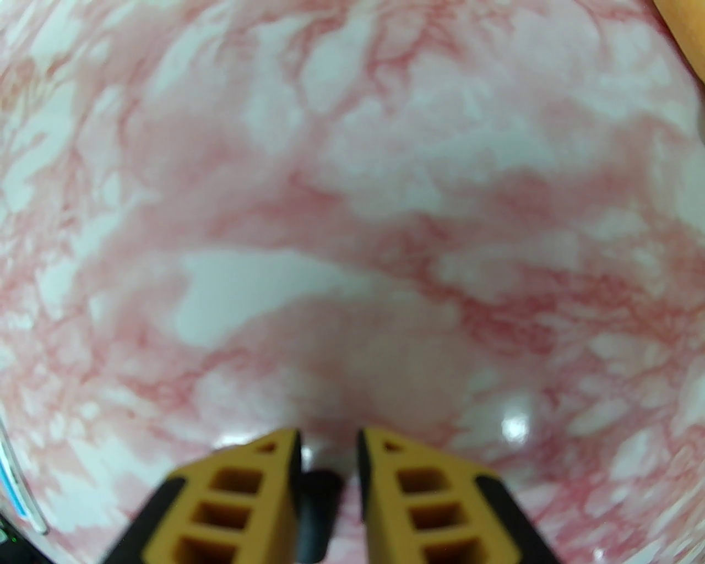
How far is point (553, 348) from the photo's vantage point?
3.35 inches

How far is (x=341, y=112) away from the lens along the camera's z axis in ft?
0.32

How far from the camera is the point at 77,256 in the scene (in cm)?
12.4

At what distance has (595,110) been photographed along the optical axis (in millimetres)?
78

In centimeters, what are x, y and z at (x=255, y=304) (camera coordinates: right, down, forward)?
(-2.2, 1.1, 10.4)

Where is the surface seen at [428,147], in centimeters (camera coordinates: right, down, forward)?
(2.5, -3.1, 9.1)

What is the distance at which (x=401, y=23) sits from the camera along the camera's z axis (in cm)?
9.0

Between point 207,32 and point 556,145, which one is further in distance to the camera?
point 207,32

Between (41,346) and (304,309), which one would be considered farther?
(41,346)

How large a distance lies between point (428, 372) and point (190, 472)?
0.07 meters

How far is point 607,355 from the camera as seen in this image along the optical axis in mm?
80

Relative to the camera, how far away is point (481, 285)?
9.0cm

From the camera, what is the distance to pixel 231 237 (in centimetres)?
10.5

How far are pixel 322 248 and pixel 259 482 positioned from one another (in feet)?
0.20

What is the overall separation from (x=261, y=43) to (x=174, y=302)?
8.9 centimetres

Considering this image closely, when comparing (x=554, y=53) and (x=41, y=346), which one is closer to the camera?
(x=554, y=53)

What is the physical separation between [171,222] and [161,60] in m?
0.07

